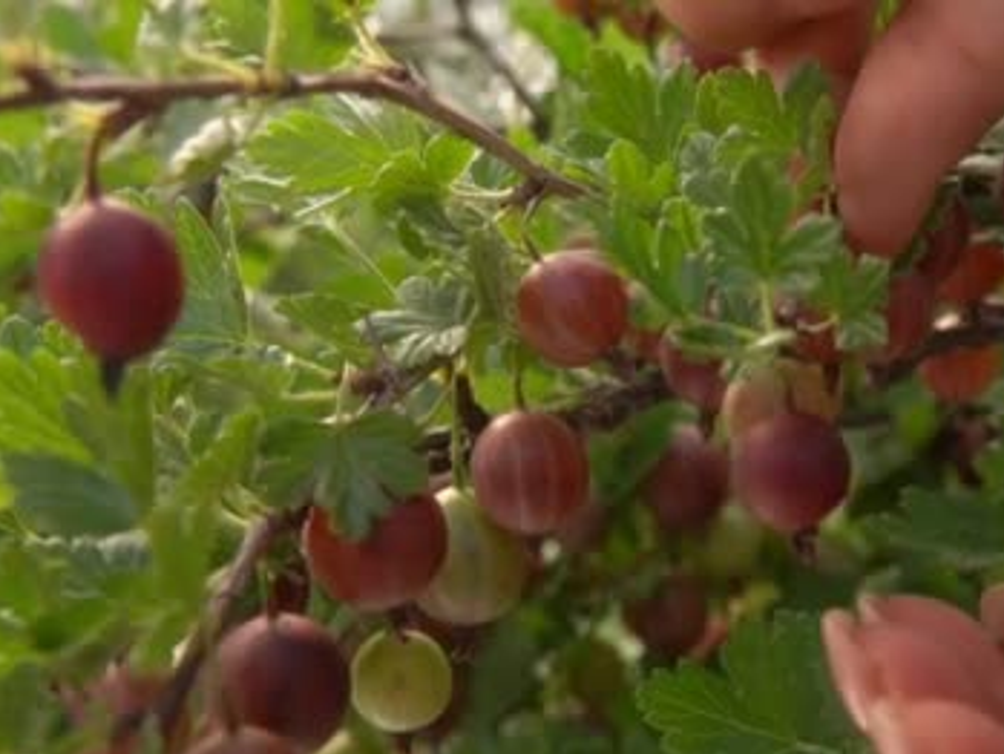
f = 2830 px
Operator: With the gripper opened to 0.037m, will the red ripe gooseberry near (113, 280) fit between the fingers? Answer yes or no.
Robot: yes
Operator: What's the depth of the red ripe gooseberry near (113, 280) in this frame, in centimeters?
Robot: approx. 32.4cm
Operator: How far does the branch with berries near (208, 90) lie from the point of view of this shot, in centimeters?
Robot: approx. 33.8cm
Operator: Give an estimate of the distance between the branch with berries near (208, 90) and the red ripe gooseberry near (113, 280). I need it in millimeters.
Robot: approx. 29mm
